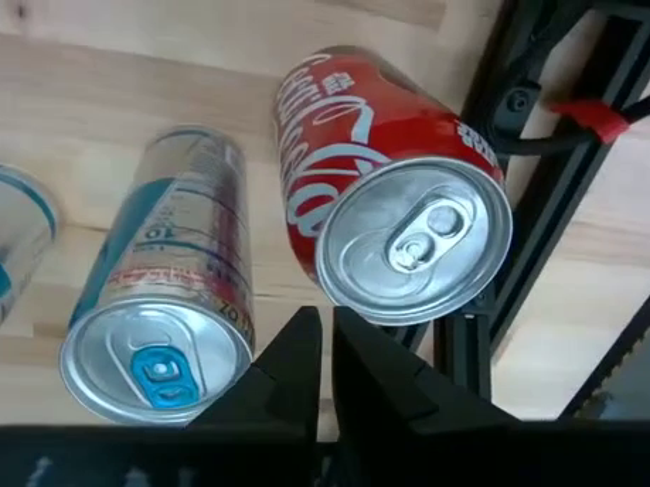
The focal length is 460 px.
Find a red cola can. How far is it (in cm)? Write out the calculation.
Location: (384, 184)
Edges: (284, 203), (498, 160)
Apparent size = √((498 − 284)² + (203 − 160)²) = 218 px
Actual size ≈ 5.9 cm
Depth = focal length × actual size / apparent size = 460 × 5.9 / 218 = 12.4 cm
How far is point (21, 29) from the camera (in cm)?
19.4
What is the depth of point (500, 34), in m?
0.209
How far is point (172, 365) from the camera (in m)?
0.130
